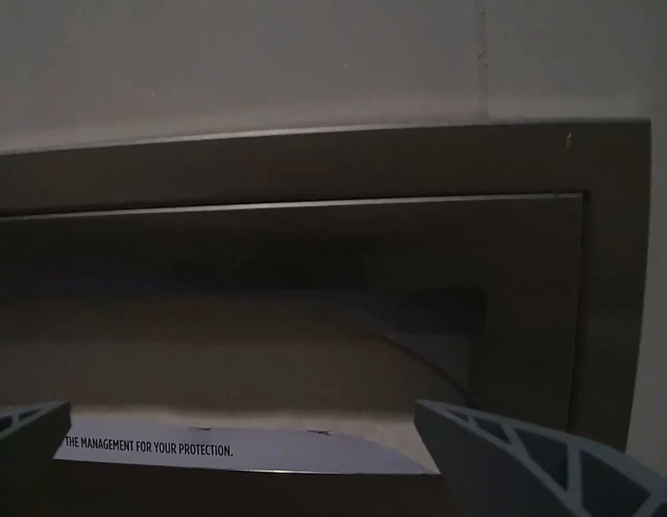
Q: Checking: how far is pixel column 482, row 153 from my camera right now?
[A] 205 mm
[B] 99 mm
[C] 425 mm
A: [A]
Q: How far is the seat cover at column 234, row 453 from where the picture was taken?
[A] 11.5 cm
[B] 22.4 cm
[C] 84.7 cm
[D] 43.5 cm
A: [B]
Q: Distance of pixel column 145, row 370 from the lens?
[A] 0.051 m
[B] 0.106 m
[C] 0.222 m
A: [C]
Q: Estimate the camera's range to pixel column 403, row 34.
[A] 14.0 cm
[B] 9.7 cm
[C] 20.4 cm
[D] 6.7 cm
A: [C]
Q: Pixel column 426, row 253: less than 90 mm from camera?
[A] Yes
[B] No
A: [B]
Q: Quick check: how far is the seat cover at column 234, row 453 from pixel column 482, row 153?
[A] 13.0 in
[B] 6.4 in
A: [B]
